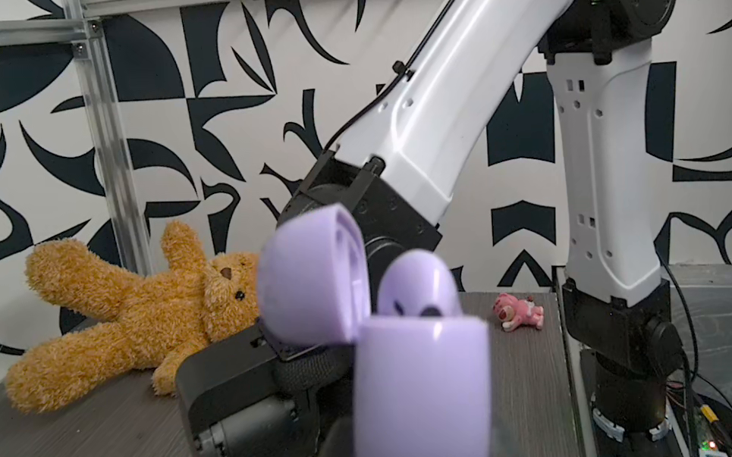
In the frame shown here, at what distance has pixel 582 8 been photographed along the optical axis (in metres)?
0.320

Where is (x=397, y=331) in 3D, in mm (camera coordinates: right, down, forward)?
(5, 13, 72)

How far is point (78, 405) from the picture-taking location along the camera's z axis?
655mm

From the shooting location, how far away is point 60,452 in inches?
23.06

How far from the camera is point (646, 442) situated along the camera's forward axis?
44.8 centimetres

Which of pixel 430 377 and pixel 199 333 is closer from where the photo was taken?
pixel 430 377

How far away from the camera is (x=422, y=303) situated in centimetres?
7.3

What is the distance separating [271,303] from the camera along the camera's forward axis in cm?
8.1

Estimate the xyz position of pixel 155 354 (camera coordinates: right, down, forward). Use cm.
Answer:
(-25.1, 13.7, 67.0)

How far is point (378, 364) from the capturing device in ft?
0.238

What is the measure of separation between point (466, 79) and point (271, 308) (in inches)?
8.92

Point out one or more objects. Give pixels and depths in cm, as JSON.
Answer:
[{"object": "seated earbud", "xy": [419, 286], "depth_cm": 7.4}]

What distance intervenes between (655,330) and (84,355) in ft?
1.954

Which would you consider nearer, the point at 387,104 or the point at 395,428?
the point at 395,428

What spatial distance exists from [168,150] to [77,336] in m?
0.357

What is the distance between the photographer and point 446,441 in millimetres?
70

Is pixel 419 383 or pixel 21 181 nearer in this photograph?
pixel 419 383

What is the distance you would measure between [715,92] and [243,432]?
71.0cm
